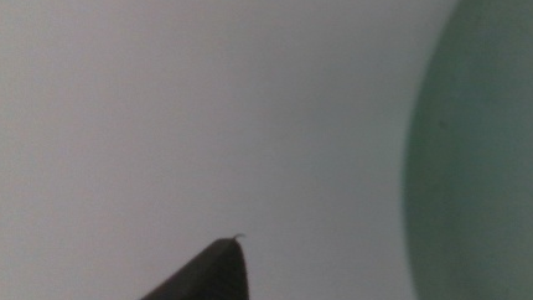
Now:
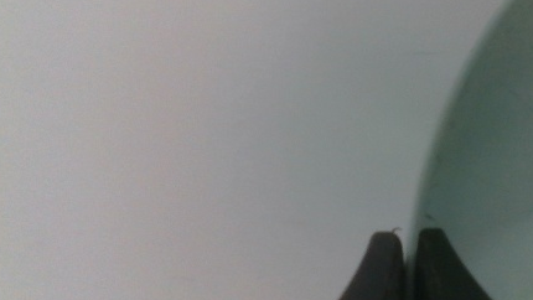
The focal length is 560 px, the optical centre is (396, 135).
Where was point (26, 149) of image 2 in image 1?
[149, 106]
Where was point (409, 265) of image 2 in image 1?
on the gripper
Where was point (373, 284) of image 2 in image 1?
on the gripper
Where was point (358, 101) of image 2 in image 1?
out of view
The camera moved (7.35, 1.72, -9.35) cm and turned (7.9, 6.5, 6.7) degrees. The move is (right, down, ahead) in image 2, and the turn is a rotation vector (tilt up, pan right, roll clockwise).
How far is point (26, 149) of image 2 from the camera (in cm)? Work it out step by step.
Match in image 1: (149, 106)
Lens distortion: small
Without the rotation = (149, 106) rotated by (-7.9, -6.5, -6.7) degrees = (70, 219)
Disparity in y = 219 - 149 = 70 px
Pixels from centre = 219 - 135 = 84 px
Depth = (focal length · move down - pixels from centre · move ahead) / disparity = (560 · 1.72 - 84 · (-9.35)) / 70 = (963.2 - (-785.4)) / 70 = 1748.6 / 70 = 25.0 cm
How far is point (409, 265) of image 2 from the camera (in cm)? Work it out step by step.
Match in image 1: it moves with the camera, so can't triangulate
Estimated depth ≈ 12.0 cm
